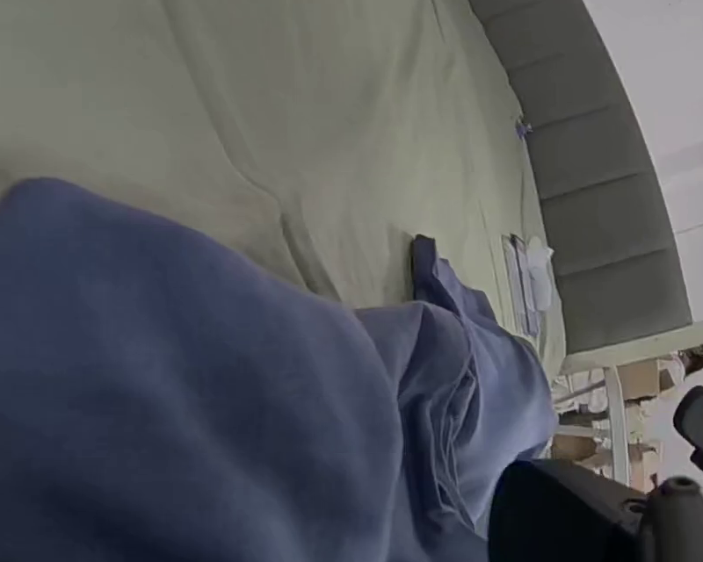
- The point at x=347, y=196 — depth? Tell me briefly.
- Maybe 25.4 centimetres.
- The point at x=68, y=63 — depth? Tell me briefly.
- Maybe 11.2 centimetres.
- The point at x=530, y=185 — depth? Tell me briefly.
- Maybe 102.7 centimetres.
- The point at x=109, y=140 — depth? Tell me briefly.
- Maybe 12.3 centimetres.
- The point at x=226, y=120 — depth? Tell me briefly.
- Maybe 17.3 centimetres.
- The point at x=542, y=359 — depth? Tell me briefly.
- Maybe 84.3 centimetres.
- I want to know how far the point at x=569, y=61 is from the camera. Tell me briefly.
- About 103.2 centimetres.
